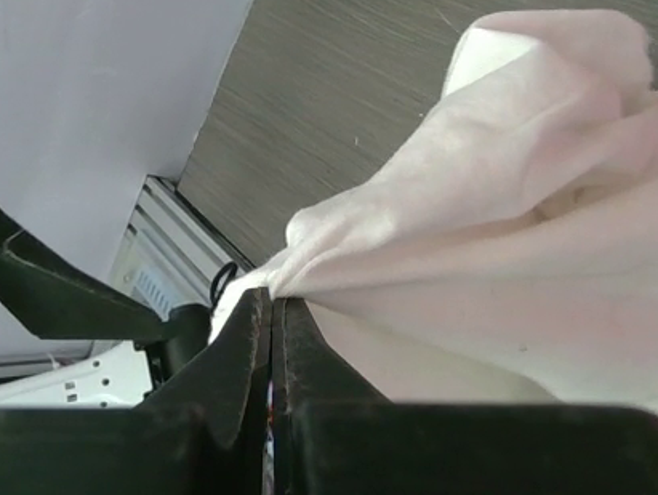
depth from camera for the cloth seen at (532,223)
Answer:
~16.6 centimeters
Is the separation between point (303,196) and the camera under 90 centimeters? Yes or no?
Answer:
yes
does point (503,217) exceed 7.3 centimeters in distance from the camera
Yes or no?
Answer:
yes
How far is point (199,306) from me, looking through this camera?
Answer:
~53.8 centimeters
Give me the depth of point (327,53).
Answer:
~60.7 centimeters
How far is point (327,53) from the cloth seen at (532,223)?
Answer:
~48.1 centimeters
